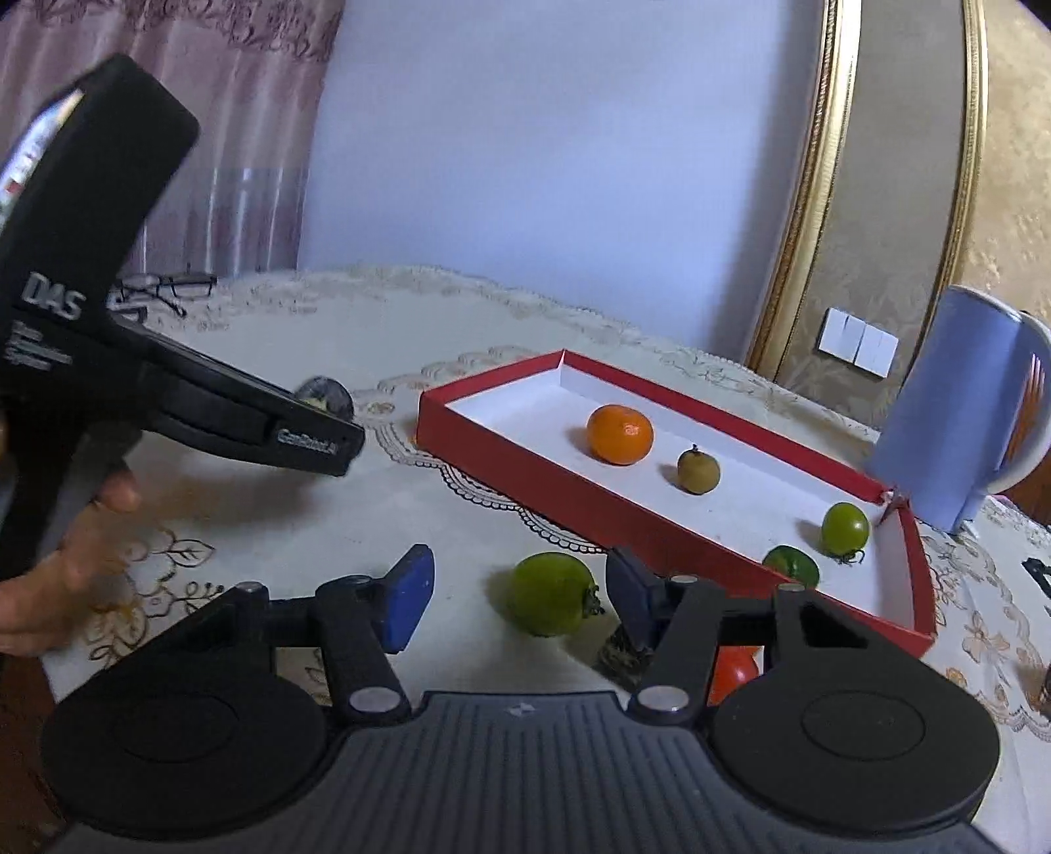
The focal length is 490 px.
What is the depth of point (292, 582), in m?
0.178
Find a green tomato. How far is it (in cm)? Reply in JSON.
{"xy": [550, 593], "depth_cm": 17.6}
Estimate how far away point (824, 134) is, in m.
0.669
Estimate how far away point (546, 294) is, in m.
1.078
